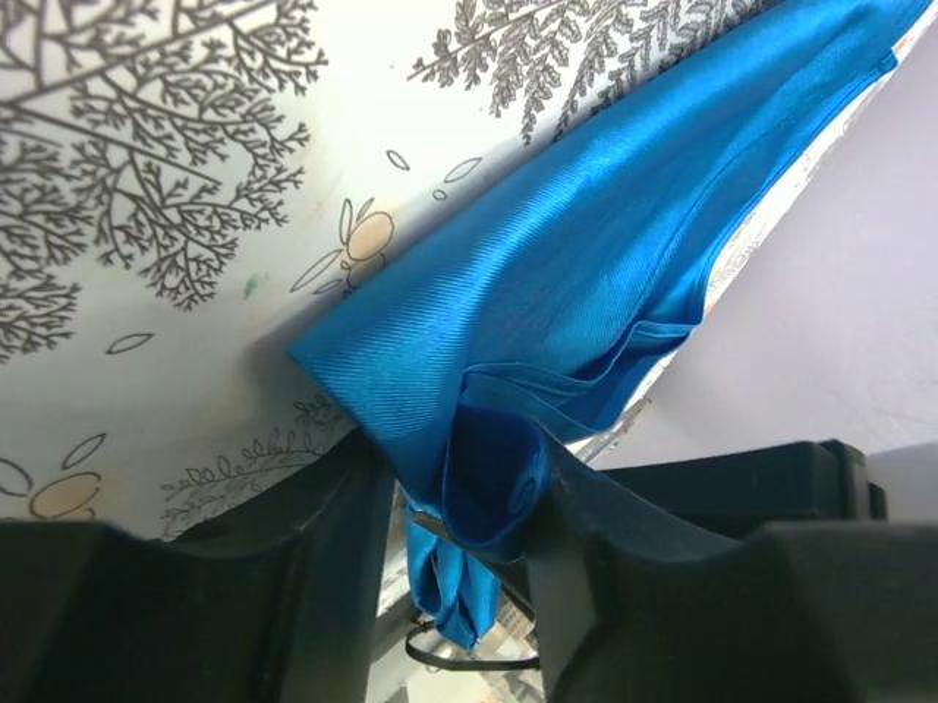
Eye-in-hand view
The blue cloth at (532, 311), left or right of the fingertips, and how much in centimeters? Count left as positive.
=> -2.2
What advance is still needed to bring the fingertips level with the blue cloth in centimeters?
=> 3.1
